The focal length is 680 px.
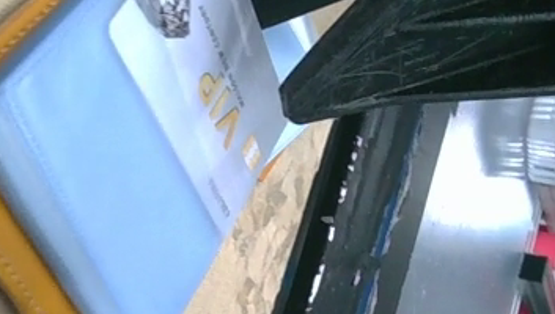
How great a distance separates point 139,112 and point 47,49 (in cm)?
3.2

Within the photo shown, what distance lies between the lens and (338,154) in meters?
0.322

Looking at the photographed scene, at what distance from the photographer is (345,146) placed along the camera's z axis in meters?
0.324

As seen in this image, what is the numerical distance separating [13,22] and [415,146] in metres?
0.281

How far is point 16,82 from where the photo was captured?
13.3 centimetres

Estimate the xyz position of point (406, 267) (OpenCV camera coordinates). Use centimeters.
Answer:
(7.3, 6.5, 40.2)

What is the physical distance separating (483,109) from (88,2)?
1.387 feet

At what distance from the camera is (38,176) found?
0.139 m

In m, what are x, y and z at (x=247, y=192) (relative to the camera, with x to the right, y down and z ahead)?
(-0.010, 0.012, 0.223)

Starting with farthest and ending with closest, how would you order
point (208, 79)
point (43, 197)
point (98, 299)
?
point (208, 79) > point (98, 299) > point (43, 197)

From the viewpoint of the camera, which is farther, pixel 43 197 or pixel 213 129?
pixel 213 129

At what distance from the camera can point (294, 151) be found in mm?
276

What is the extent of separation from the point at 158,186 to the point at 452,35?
8.4 cm

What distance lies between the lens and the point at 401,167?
0.378m

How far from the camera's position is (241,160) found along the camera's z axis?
217 mm

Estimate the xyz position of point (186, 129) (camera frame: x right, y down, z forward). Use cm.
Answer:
(-2.6, -0.7, 18.6)

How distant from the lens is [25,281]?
0.146 metres

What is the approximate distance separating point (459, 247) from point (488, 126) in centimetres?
9.5

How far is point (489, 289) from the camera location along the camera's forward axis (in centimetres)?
64.6

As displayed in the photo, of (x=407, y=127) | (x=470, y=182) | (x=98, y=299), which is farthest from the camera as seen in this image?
(x=470, y=182)

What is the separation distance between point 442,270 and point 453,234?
0.030 meters

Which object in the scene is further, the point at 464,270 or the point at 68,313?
the point at 464,270

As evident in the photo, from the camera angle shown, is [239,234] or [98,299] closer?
[98,299]
